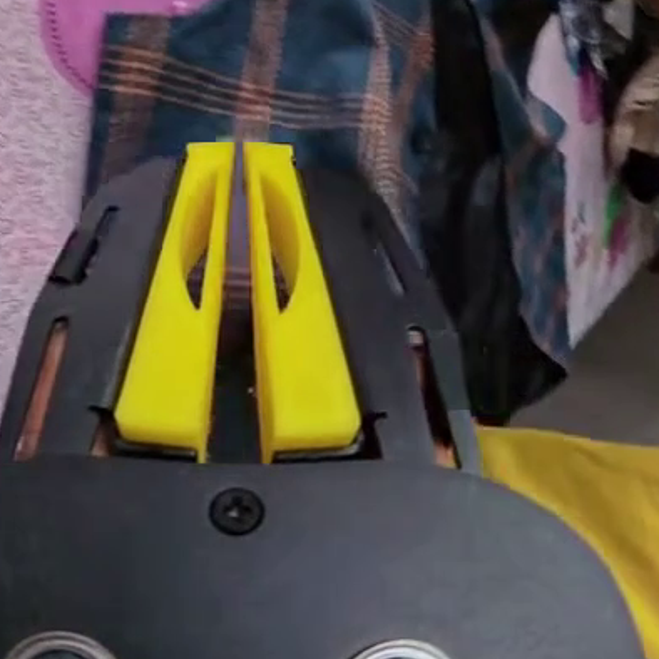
**Question:** Say the depth of point x=189, y=174. Give it in millimeters. Tell me briefly.
**Answer:** The depth is 101 millimeters.

**Question:** I'm trying to figure out if point x=460, y=114 or point x=295, y=377 is closer to the camera. Which? Tell me briefly.
**Answer:** Point x=295, y=377 sits closer.

**Question:** Pick the farther one: point x=124, y=265 or point x=415, y=114. Tell me briefly.
**Answer:** I think point x=415, y=114.

**Question:** Quick one: depth of point x=311, y=318? Give it in millimeters. Tell me briefly.
**Answer:** It's 84 millimeters away.

**Question:** Judge whether point x=467, y=310 lies more than 810 millimeters away from the camera.
**Answer:** No.

